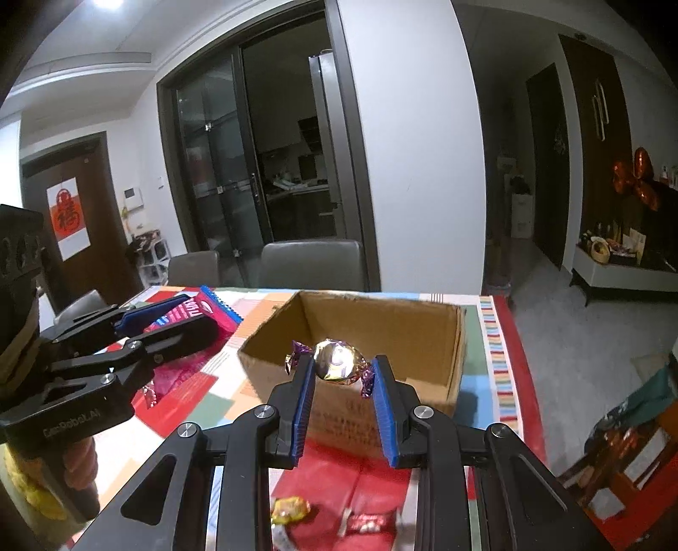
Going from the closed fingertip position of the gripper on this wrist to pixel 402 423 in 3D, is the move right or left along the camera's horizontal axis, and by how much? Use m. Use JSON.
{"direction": "right", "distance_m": 0.018}

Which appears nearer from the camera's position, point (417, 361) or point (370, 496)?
point (370, 496)

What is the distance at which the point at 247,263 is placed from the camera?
192.5 centimetres

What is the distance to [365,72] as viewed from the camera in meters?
0.953

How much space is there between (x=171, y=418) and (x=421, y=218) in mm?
1309

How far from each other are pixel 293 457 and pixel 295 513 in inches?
9.73

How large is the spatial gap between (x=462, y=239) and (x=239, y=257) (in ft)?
5.194

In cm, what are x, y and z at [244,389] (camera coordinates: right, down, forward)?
(-17.5, 17.5, 42.1)

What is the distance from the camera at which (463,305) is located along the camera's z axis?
0.549 metres

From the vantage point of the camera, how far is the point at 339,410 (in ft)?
0.774

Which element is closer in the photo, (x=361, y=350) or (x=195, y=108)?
(x=361, y=350)

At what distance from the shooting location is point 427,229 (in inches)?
50.72

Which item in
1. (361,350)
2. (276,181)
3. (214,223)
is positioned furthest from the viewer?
(276,181)

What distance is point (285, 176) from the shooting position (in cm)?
368.5

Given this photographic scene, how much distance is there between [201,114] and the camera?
1389mm

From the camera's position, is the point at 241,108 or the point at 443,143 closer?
the point at 443,143

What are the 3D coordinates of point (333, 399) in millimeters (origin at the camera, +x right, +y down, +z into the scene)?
(-9, 100, 229)

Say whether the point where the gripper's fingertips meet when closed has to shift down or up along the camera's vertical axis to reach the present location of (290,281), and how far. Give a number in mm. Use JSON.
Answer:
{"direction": "up", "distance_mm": 68}

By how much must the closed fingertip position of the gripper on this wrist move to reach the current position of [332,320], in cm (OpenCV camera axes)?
(-1.7, 0.6, 25.2)

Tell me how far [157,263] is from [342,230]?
1.612 metres

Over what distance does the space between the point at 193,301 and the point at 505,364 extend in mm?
452

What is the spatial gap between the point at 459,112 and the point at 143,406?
61.06 inches

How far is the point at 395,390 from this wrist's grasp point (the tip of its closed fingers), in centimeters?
4.1

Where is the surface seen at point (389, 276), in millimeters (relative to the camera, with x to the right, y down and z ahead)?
(271, -86, 1499)

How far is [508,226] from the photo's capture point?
2833 millimetres

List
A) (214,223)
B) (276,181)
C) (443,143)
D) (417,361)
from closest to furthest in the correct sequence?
(417,361)
(443,143)
(214,223)
(276,181)

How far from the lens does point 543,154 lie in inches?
79.21
